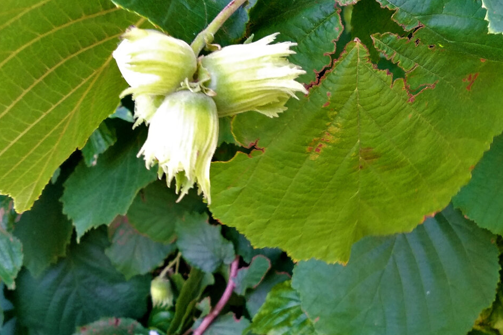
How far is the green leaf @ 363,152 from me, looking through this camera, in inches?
9.2 in.
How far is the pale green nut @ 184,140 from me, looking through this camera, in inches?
7.8 in.
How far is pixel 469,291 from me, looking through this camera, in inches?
13.3 in.
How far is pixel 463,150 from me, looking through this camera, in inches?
9.4 in.
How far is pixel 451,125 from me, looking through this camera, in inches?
9.3 in.
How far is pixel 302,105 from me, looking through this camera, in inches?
9.1 in.
